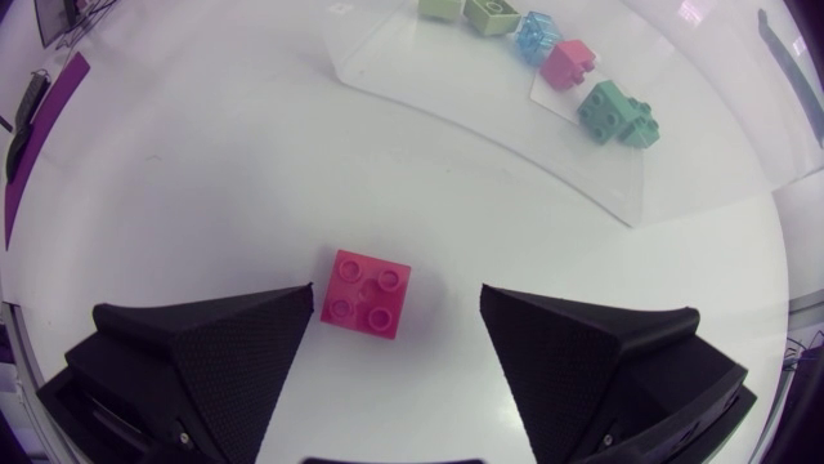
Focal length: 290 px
**What would you say the width of the pink square brick is?
A. 3.2 cm B. 1.3 cm C. 0.8 cm D. 2.0 cm**
A

**How far does the camera sit from the pink square brick?
A. 11.5 cm B. 16.7 cm**
A

**How far from the camera would you say the white counter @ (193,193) is?
A. 14.4 cm B. 25.3 cm**
A

